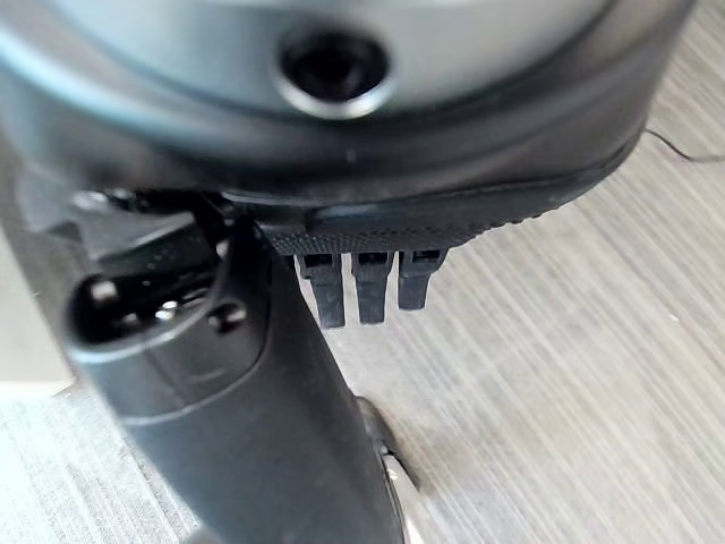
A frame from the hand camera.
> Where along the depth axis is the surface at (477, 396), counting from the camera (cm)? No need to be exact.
56
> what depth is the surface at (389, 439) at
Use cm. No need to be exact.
55
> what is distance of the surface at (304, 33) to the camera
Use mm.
46
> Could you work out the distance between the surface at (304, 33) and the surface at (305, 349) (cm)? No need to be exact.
6
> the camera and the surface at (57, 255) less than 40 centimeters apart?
no
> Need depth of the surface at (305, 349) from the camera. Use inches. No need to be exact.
3
